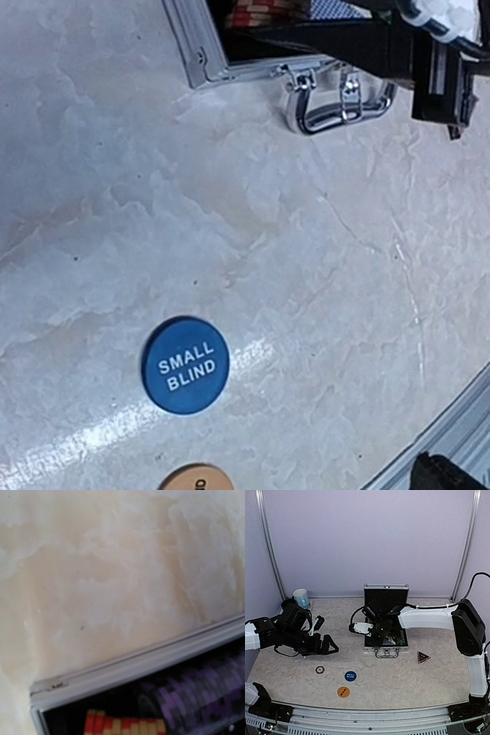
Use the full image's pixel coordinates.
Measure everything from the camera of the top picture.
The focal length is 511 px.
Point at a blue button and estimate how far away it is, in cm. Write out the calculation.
Location: (186, 365)
Edge pixels: (185, 316), (185, 414)
Size in the image = 414 − 316 = 98 px
Real size ≈ 5.0 cm
Distance from the camera = focal length × real size / size in the image = 511 × 5.0 / 98 = 26.1 cm
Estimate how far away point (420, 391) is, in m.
0.35
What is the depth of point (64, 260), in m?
0.22
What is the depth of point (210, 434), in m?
0.26
